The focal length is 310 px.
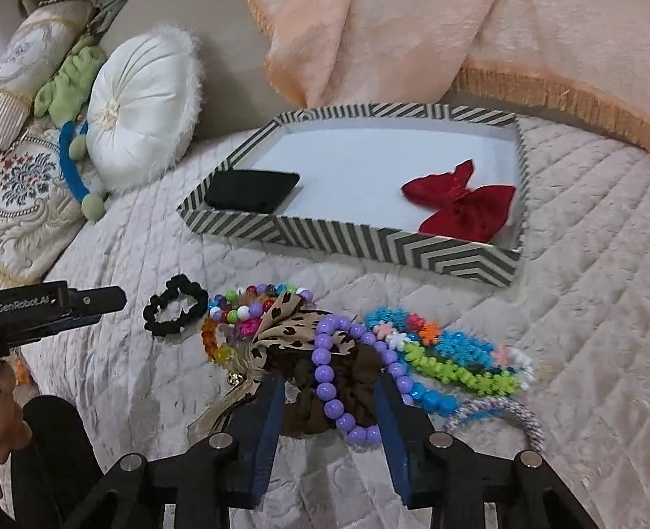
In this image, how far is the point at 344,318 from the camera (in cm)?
17.1

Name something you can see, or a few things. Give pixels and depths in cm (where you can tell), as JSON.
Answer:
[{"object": "purple bead strand", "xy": [338, 385]}, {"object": "striped tray", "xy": [356, 242], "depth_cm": 21.7}, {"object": "spotted bow", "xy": [289, 327], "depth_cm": 16.7}, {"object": "red bow", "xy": [463, 201], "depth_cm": 21.0}]

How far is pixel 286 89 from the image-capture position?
45.8 centimetres

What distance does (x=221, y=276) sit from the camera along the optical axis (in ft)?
0.870

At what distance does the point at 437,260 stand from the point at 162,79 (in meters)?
0.566

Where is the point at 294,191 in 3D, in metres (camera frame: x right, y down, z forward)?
(-0.031, -0.078, 0.318)

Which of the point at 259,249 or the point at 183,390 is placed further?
the point at 259,249

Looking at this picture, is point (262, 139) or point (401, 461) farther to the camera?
point (262, 139)

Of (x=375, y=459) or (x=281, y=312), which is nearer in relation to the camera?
(x=375, y=459)

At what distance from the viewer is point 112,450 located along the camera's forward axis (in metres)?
0.173

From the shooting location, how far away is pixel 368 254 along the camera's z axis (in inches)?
8.71

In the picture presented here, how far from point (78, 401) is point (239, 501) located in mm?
303

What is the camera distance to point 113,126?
49.3 centimetres

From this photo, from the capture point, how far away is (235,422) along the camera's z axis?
8.2 cm

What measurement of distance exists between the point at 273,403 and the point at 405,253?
14.0cm

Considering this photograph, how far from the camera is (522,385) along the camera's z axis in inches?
4.70

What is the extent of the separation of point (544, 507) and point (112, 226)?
638mm

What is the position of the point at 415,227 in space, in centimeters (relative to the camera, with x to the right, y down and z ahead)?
(7.1, -3.0, 23.4)
